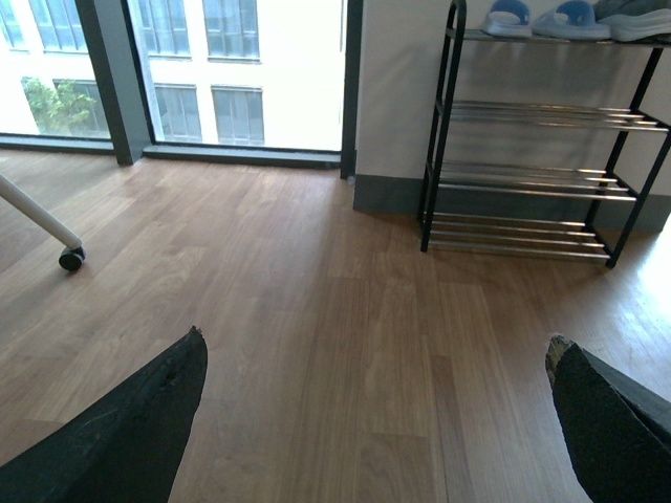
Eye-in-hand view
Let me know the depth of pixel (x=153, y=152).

~173.0 centimeters.

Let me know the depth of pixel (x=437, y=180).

~106.7 centimeters.

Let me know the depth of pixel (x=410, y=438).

~63.6 centimeters.

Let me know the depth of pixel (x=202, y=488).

~56.5 centimeters.

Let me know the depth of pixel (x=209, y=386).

~71.1 centimeters.

